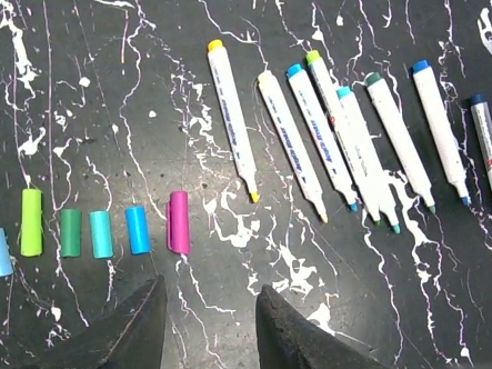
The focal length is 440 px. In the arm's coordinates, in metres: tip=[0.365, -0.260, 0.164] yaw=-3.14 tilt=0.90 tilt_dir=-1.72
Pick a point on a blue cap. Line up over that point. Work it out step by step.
Blue cap: at (139, 239)
Where the gripper would land: (171, 268)
Error right in the picture ≈ -0.022 m
Error up in the picture ≈ 0.019 m
Picture right, in the arm's axes = (cos(yaw), sin(yaw)) = (cos(-3.14), sin(-3.14)) = (-1.000, -0.002)
Picture up, in the arm's axes = (-sin(yaw), cos(yaw)) = (0.002, -1.000)
Move = error right × picture right + error up × picture up = -0.022 × (-1.000, -0.002) + 0.019 × (0.002, -1.000) = (0.022, -0.019) m
Goal = tip + move = (0.365, -0.260) + (0.022, -0.019) = (0.387, -0.279) m
Distance to move = √(0.022² + (-0.019)²) = 0.029 m
Lined up to begin with (within 0.02 m)? 0.029 ≥ 0.02, so no
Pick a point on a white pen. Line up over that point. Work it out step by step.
White pen: at (218, 58)
Where the gripper would land: (171, 268)
Error right in the picture ≈ 0.029 m
Error up in the picture ≈ 0.141 m
Picture right, in the arm's axes = (cos(yaw), sin(yaw)) = (cos(-3.14), sin(-3.14)) = (-1.000, -0.002)
Picture up, in the arm's axes = (-sin(yaw), cos(yaw)) = (0.002, -1.000)
Move = error right × picture right + error up × picture up = 0.029 × (-1.000, -0.002) + 0.141 × (0.002, -1.000) = (-0.029, -0.141) m
Goal = tip + move = (0.365, -0.260) + (-0.029, -0.141) = (0.336, -0.401) m
Distance to move = √((-0.029)² + (-0.141)²) = 0.144 m
Lined up to begin with (within 0.02 m)? 0.144 ≥ 0.02, so no
